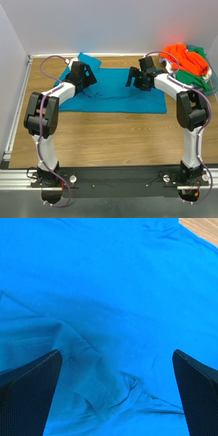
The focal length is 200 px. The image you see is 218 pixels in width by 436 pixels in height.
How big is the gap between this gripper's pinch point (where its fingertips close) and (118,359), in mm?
64

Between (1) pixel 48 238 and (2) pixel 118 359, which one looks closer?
(1) pixel 48 238

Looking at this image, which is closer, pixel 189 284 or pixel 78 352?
pixel 78 352

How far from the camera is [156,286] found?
0.726ft

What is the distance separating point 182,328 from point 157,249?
97 mm

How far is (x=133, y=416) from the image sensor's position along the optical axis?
0.717ft

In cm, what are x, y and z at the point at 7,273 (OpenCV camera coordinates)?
(-8.7, -4.6, 17.6)

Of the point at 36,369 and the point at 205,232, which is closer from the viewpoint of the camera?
the point at 36,369

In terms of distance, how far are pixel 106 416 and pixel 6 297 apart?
152mm

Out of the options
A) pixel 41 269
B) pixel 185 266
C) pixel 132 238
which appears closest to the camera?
pixel 41 269

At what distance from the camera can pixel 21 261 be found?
179 mm

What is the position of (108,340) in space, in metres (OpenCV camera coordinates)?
(0.000, 0.014, 0.207)

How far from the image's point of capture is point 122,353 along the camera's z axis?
21.2 centimetres

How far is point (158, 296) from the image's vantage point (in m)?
0.222

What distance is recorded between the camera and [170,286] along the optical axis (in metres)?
0.227

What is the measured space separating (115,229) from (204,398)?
0.594 feet

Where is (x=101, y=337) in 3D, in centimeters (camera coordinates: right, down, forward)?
(-0.8, 1.1, 20.4)

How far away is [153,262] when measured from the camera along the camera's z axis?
21.9 cm

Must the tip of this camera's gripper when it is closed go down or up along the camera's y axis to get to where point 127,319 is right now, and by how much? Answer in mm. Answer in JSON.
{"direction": "up", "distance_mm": 29}

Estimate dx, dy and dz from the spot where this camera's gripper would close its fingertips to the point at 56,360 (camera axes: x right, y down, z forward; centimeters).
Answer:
(-4.3, 0.3, -0.6)

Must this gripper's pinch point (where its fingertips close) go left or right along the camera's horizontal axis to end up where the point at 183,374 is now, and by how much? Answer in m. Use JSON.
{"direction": "right", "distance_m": 0.041}

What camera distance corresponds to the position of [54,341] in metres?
0.190

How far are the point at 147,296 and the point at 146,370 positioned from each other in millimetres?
84

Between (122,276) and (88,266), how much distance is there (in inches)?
1.40

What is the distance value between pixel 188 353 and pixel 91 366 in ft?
0.401

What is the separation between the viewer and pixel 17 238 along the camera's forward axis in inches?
7.00

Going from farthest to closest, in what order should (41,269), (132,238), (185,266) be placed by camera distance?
(185,266) → (132,238) → (41,269)
